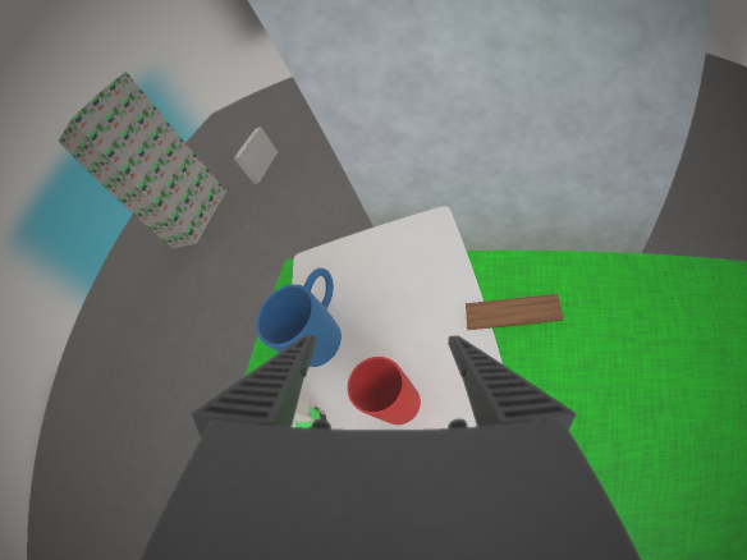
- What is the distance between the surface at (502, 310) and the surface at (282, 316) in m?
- ~0.261 metres
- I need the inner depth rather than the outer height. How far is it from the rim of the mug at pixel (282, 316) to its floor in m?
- ~0.070 metres
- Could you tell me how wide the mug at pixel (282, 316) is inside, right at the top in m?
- ~0.070 metres
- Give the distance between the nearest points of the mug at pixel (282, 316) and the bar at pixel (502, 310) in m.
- ~0.151 metres
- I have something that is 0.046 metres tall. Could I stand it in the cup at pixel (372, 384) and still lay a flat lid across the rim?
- Yes
